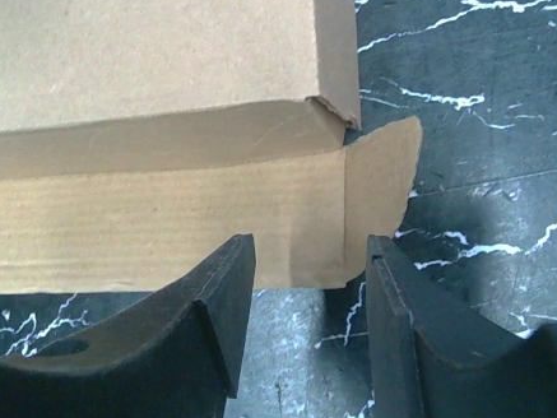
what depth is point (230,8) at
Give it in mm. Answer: ~146 mm.
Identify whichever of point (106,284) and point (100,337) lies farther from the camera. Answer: Point (106,284).
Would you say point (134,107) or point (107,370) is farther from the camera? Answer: Point (134,107).
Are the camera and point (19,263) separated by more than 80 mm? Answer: Yes.
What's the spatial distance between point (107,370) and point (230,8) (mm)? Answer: ~112 mm.
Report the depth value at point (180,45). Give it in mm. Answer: ~149 mm.
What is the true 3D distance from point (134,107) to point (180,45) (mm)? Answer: ~21 mm.
